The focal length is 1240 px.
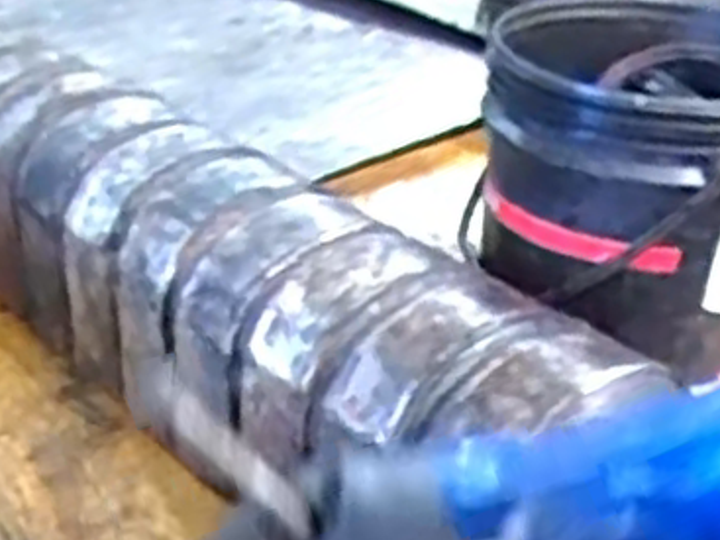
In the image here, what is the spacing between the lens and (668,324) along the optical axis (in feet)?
3.744

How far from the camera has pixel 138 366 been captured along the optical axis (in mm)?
1218

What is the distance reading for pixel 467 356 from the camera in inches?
36.31

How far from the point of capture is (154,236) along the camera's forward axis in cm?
115.1

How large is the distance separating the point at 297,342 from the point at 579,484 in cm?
63.1

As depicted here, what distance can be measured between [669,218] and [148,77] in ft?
5.188

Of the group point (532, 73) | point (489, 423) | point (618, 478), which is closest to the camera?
point (618, 478)

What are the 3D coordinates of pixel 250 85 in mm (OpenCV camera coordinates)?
(-206, -343, 2312)

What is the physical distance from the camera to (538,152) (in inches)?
43.27

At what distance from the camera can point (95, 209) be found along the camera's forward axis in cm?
121.3

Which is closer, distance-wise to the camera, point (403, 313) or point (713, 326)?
point (403, 313)

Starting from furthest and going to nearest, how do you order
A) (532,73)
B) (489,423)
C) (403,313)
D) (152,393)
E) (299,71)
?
(299,71) > (152,393) > (532,73) > (403,313) > (489,423)

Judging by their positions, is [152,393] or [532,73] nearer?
[532,73]

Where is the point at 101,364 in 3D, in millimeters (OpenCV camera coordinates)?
(-274, 100, 1292)

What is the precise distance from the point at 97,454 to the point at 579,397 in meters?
0.527

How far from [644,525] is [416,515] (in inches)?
2.80

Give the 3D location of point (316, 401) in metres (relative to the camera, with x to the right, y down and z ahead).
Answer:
(-0.035, 0.104, 0.978)

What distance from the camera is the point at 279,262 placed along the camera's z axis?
1061 millimetres

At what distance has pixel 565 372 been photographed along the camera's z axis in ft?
2.909

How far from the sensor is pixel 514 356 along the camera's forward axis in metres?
0.906

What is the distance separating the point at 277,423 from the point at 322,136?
3.543 feet

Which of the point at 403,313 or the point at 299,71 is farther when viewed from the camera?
the point at 299,71

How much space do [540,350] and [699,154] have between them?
24.3 cm
